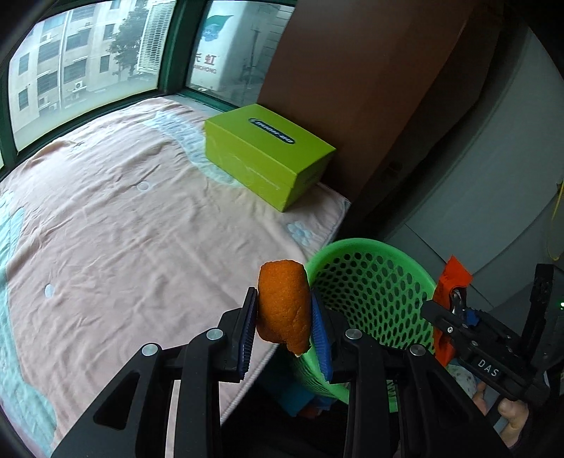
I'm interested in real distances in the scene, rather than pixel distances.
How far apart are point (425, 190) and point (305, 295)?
66.9 centimetres

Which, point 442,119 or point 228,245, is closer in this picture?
point 228,245

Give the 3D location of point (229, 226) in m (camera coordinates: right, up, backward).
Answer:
(-0.078, 0.020, -0.318)

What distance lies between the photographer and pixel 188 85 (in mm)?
623

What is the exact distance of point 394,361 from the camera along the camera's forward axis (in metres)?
0.066

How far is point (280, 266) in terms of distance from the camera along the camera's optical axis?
0.412 ft

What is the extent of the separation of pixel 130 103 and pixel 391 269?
0.872 metres

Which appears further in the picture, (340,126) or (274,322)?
(340,126)

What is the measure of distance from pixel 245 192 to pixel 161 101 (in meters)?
0.511

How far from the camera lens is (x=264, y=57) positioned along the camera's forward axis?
75.1 cm

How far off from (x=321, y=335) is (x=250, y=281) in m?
0.202

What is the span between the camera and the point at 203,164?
0.389m

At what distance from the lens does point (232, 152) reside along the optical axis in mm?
350

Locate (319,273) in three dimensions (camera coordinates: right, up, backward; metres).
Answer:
(0.057, -0.051, -0.319)

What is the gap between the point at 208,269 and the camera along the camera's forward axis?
265 millimetres

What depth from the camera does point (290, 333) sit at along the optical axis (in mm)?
102

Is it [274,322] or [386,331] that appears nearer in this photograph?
[274,322]

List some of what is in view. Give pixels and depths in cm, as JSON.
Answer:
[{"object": "green perforated wastebasket", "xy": [373, 282], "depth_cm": 39.5}, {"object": "lime-green box", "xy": [267, 155], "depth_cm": 31.1}, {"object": "bed", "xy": [123, 229], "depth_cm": 25.3}]
